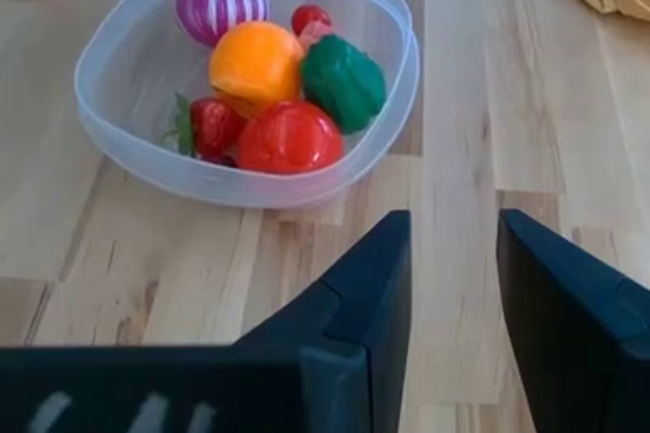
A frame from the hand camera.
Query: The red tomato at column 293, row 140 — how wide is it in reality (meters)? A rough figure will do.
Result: 0.05 m
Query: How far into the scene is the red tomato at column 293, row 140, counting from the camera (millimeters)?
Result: 277 mm
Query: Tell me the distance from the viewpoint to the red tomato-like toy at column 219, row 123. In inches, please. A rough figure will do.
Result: 12 in
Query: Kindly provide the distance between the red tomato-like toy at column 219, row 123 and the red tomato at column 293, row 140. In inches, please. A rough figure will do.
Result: 2 in
